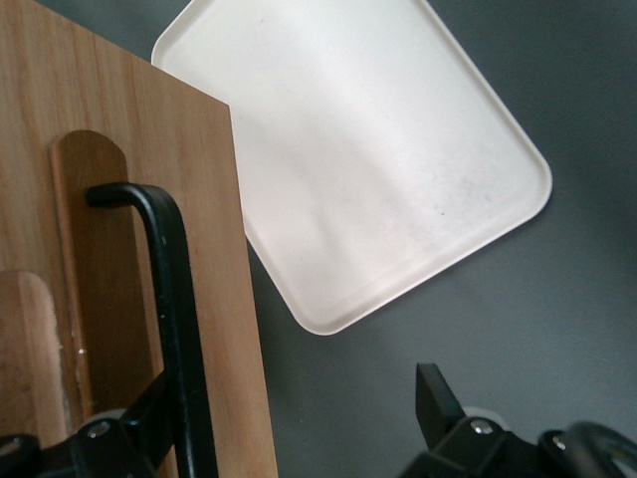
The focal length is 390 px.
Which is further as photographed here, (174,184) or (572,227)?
(572,227)

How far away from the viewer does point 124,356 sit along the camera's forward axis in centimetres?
13.8

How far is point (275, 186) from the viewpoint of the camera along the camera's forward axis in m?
0.407

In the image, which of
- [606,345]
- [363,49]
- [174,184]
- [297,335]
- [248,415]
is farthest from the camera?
[297,335]

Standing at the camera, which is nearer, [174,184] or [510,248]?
[174,184]

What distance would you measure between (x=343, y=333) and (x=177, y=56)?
1.199 ft

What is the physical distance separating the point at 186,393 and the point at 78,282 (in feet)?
0.170

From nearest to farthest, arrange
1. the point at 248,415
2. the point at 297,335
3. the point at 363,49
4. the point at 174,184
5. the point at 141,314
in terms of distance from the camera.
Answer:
the point at 141,314 → the point at 174,184 → the point at 248,415 → the point at 363,49 → the point at 297,335

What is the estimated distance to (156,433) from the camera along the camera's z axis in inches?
4.47

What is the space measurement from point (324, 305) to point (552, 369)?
0.701ft

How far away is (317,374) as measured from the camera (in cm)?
40.7

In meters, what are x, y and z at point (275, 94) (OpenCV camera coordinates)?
(-0.050, -0.152, 0.401)

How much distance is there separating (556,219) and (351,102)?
0.213 m

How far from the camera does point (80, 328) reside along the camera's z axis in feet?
0.407

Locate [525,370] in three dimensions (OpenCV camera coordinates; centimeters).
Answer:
(18.0, 11.7, 33.8)

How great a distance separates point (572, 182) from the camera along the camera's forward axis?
1.039ft

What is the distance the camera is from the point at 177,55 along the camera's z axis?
44.1 centimetres

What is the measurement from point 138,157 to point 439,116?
27.3 centimetres

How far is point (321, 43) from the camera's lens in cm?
38.1

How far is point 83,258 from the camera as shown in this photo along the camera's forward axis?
5.05 inches

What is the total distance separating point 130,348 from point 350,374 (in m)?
0.290

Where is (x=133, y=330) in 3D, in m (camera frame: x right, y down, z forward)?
(-0.071, 0.034, 0.143)

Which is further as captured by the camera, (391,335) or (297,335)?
(297,335)
